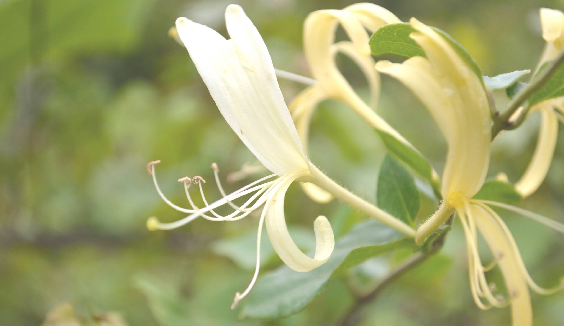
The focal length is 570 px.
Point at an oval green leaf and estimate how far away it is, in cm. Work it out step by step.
Pixel: (397, 191)
Endpoints: (386, 155), (414, 227)
Size in the image = √((414 - 386)² + (227 - 155)²) = 77 px
Physical size ≈ 1.2 cm
Depth = focal length · physical size / size in the image = 570 · 1.2 / 77 = 8.9 cm
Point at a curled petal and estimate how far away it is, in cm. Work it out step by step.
Pixel: (449, 108)
Endpoints: (414, 18), (480, 186)
Size in the image = √((480 - 414)² + (186 - 18)²) = 180 px
Physical size ≈ 2.2 cm
Depth = focal length · physical size / size in the image = 570 · 2.2 / 180 = 7.0 cm
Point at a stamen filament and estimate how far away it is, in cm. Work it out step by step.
Pixel: (195, 210)
Endpoints: (158, 192), (280, 173)
Size in the image = √((280 - 158)² + (192 - 173)²) = 123 px
Physical size ≈ 1.7 cm
Depth = focal length · physical size / size in the image = 570 · 1.7 / 123 = 7.9 cm
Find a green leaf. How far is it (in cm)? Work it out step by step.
Pixel: (310, 284)
Endpoints: (240, 315), (397, 232)
Size in the image = √((397 - 240)² + (315 - 232)²) = 178 px
Physical size ≈ 2.9 cm
Depth = focal length · physical size / size in the image = 570 · 2.9 / 178 = 9.3 cm
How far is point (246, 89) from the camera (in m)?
0.07
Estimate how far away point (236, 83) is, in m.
0.07
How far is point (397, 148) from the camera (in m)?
0.09
